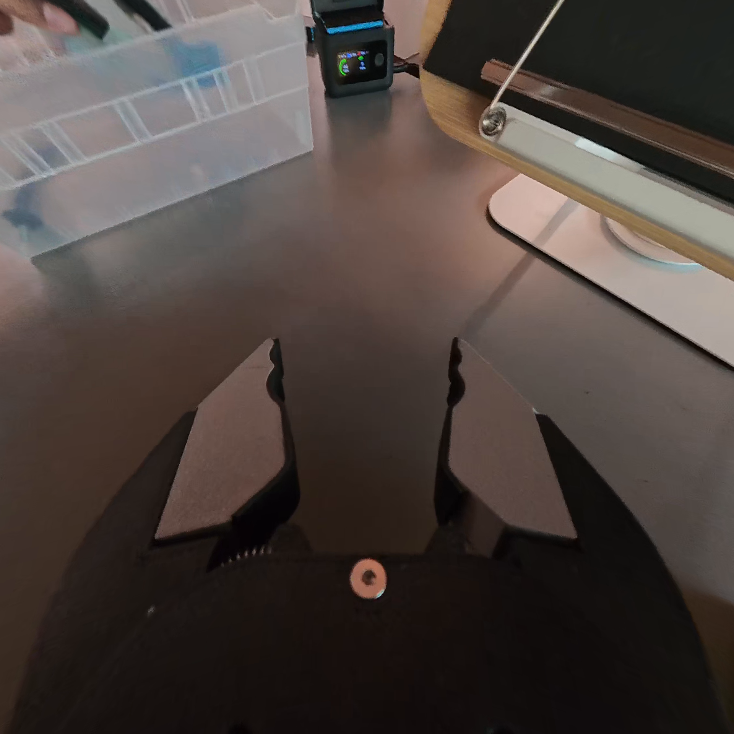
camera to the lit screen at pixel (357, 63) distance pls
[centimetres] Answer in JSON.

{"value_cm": 31.7}

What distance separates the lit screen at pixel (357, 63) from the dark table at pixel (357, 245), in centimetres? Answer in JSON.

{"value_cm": 22.7}

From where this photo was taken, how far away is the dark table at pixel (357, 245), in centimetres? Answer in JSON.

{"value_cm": 24.7}

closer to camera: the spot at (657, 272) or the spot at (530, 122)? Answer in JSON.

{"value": "spot at (530, 122)"}

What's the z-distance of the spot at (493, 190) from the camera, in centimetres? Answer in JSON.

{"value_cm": 26.9}

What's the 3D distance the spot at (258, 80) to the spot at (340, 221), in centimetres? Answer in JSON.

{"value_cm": 11.6}

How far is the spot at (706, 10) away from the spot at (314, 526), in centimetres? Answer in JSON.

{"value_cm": 26.8}

